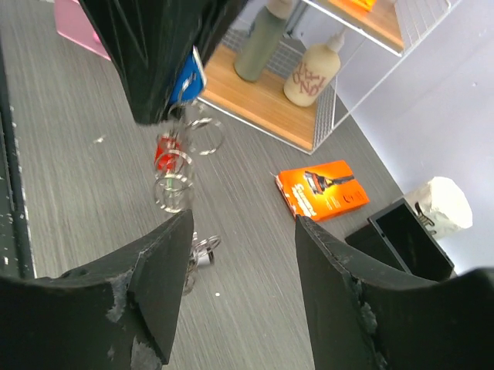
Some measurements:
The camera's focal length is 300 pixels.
What lateral offset do the fingertips have to make up to be aligned with the blue-headed key? (in cm) Leave out the unit. Positive means right. -> -2.5
7 centimetres forward along the gripper axis — would that still leave it short of the blue-headed key? -> no
